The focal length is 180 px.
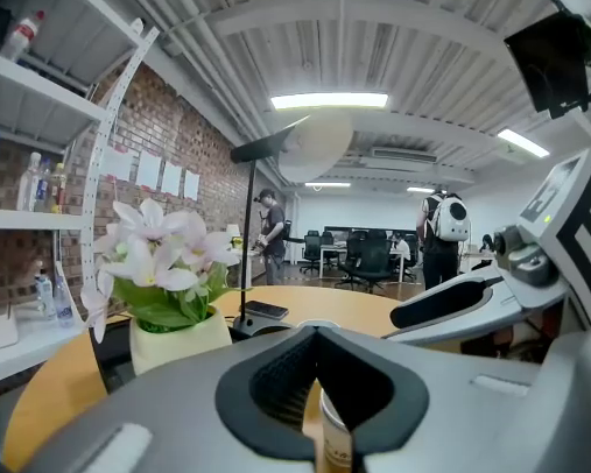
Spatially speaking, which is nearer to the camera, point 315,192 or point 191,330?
point 191,330

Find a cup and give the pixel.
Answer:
(336, 438)

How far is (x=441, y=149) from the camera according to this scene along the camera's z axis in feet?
8.932

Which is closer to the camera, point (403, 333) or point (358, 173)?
point (403, 333)

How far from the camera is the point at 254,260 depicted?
3601 millimetres

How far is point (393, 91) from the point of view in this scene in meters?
1.713

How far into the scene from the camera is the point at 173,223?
0.438 ft

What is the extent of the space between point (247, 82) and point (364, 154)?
2620 millimetres

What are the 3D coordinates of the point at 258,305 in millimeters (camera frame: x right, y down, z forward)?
(-120, 218, 529)

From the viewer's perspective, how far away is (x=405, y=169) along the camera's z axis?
3.312 m

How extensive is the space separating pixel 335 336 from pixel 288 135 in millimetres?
258

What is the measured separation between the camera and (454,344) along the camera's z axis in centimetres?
6.7

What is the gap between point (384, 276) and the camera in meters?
2.245

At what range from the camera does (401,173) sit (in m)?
3.808

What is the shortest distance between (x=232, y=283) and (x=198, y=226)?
2766 millimetres

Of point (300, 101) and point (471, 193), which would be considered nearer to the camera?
point (300, 101)

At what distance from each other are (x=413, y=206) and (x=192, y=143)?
5.076m

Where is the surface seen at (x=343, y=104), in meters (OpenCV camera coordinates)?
(0.460, -1.355, 1.497)
